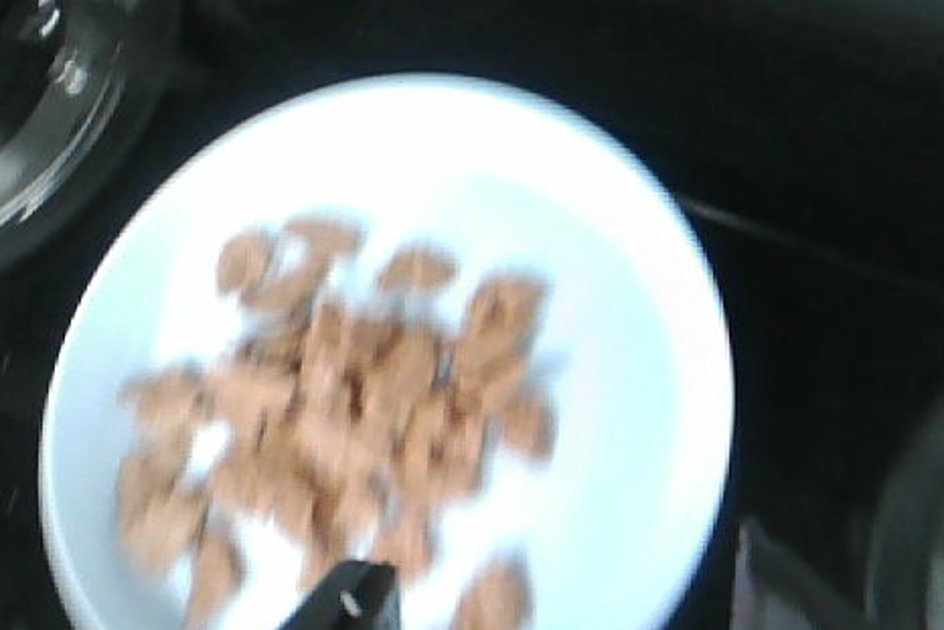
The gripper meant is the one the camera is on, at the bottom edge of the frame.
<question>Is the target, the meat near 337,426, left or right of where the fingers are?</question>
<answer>left</answer>
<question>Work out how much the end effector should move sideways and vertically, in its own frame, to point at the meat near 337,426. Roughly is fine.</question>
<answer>6 centimeters left, 4 centimeters down</answer>
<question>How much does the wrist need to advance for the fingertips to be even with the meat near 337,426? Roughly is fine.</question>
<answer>about 15 centimeters</answer>
